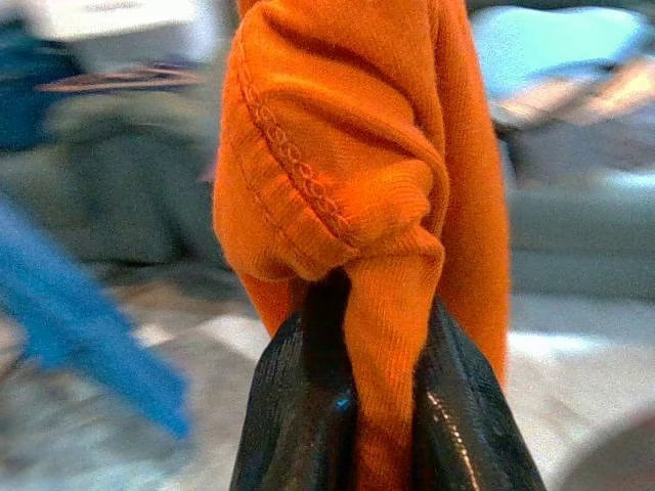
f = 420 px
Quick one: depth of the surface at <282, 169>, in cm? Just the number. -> 6.5
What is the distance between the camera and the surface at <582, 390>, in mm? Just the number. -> 886
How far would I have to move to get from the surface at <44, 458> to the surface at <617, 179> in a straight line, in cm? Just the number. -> 133.9
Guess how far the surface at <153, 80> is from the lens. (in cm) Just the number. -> 91.5
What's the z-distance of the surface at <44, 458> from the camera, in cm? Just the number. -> 85.9
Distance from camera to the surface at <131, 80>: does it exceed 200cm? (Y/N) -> N
